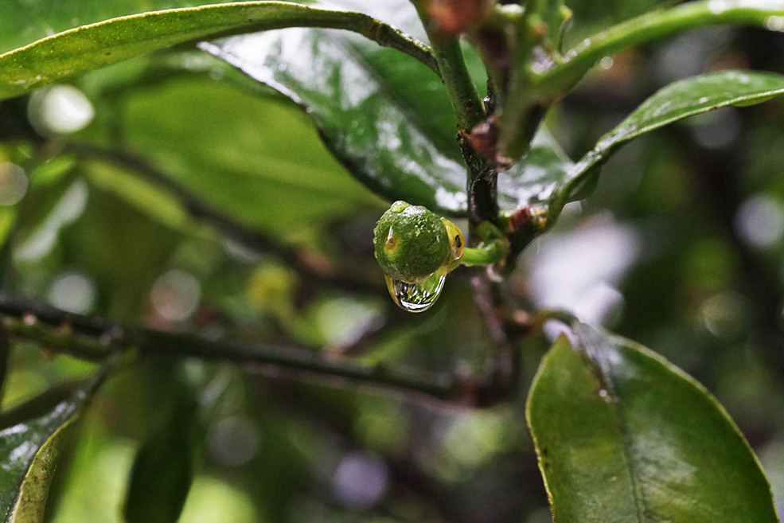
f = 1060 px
Check which of the green unripe fruit at x=411, y=243 and the wet green leaf at x=362, y=110 is farther from the camera. -> the wet green leaf
Camera distance of the green stem at x=485, y=253? -> Somewhere near 101 mm.
